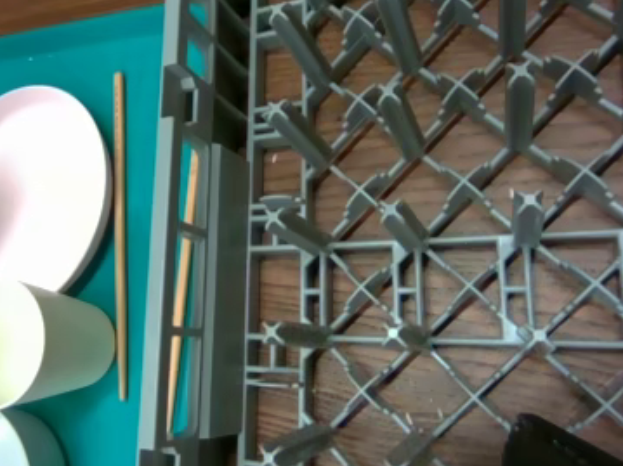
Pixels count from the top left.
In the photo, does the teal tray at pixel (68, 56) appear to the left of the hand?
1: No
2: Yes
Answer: 2
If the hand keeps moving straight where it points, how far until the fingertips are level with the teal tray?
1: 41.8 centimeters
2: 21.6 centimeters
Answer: 1
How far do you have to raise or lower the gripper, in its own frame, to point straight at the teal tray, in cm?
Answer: up: 1.4 centimeters
